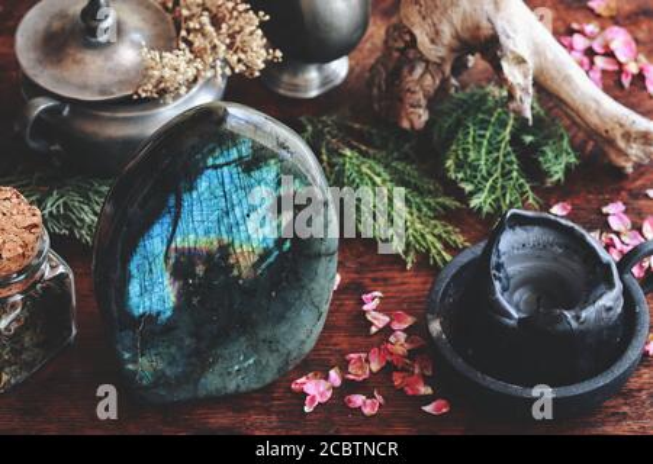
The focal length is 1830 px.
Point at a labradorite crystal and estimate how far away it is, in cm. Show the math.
Pixel: (214, 257)
Opposite edges: (185, 399), (240, 106)
Size in pixels = sqrt((240 - 185)^2 + (399 - 106)^2) = 298 px
Real size: about 12.5 cm
Depth = focal length * real size / size in pixels = 1830 * 12.5 / 298 = 76.8 cm
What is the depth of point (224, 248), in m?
0.764
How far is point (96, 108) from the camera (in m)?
0.855
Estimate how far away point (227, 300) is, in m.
0.781
